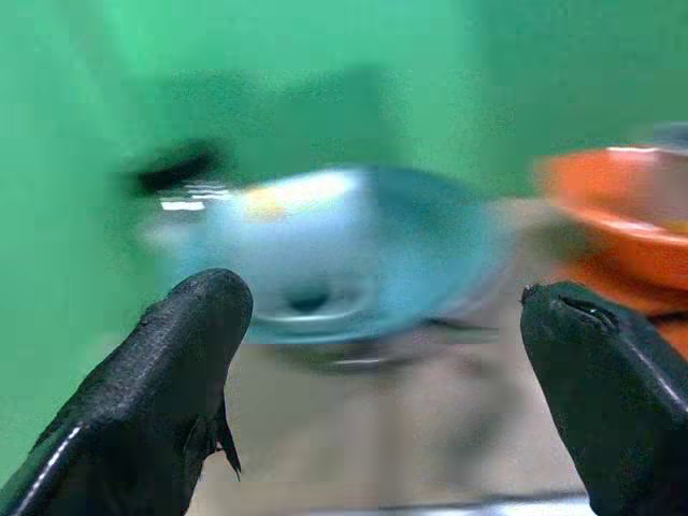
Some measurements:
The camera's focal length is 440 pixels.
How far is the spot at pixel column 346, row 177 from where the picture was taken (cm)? 26.1 cm
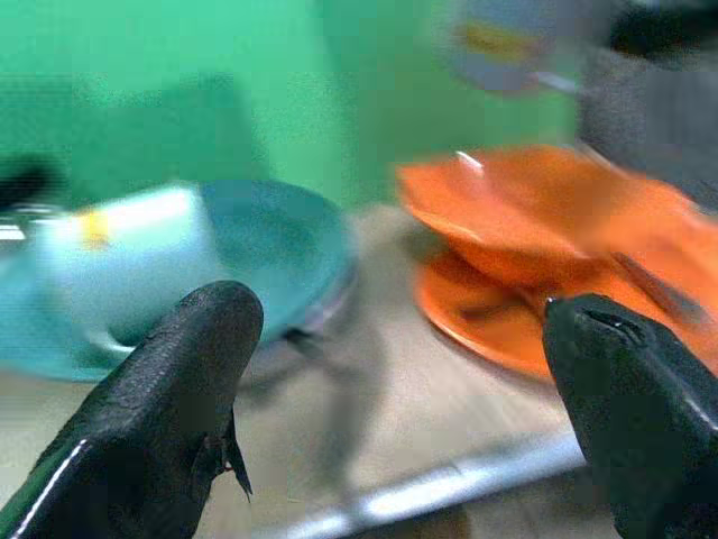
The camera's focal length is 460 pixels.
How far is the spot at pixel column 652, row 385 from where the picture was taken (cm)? 6.7 cm
